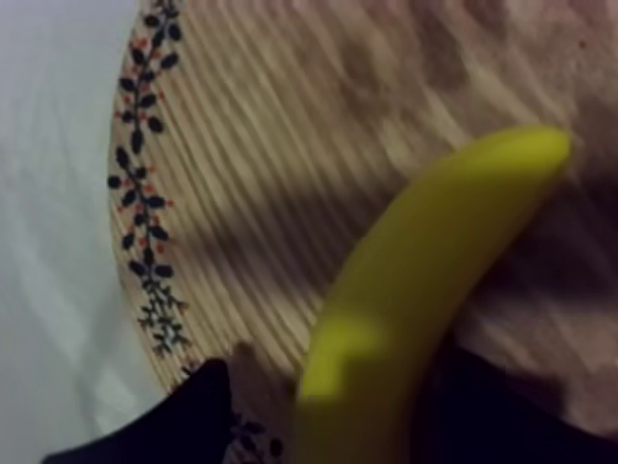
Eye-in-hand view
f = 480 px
Operator: I wonder if the point at (556, 42) is further away from the camera than the wooden board located at (258, 159). Return a boolean.
Robot: False
Operator: How far is the point at (601, 293) from me, looking through this camera (cm)? Reply in plain English.
Robot: The camera is separated from the point at (601, 293) by 12.2 centimeters.
Operator: what is distance between the wooden board located at (258, 159) and the point at (601, 293)
(in cm) Reply in plain English.
Robot: The 3D distance between the wooden board located at (258, 159) and the point at (601, 293) comes to 11.8 centimeters.
Operator: how about the point at (133, 191), is it farther than 15 centimeters from the camera
Return a boolean.
Robot: True
Operator: Say which is more distant from the camera: the point at (336, 249) or the point at (447, 89). Reply in plain English.
Robot: Of the point at (336, 249) and the point at (447, 89), the more remote from the camera is the point at (336, 249).
